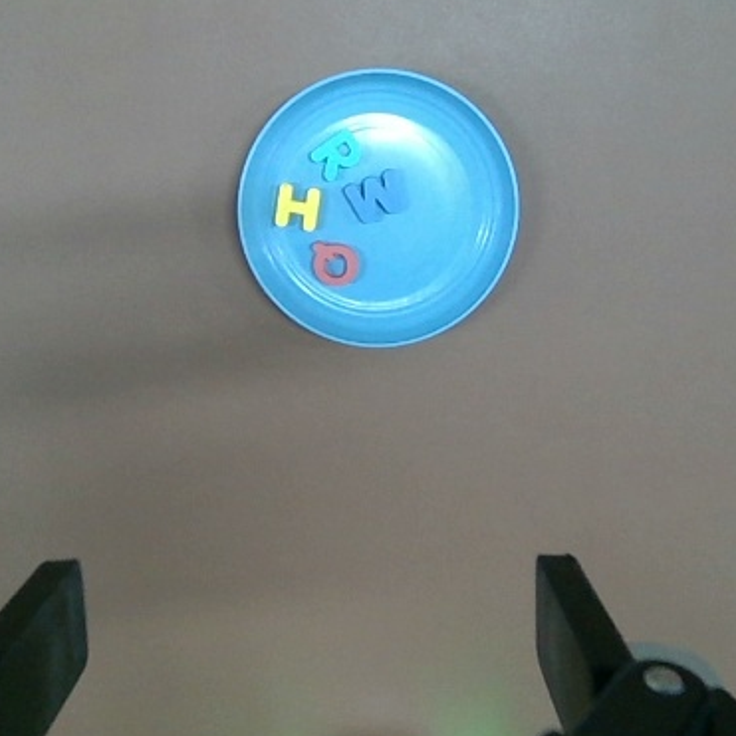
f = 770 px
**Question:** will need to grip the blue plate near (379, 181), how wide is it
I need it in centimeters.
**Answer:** 19.7 cm

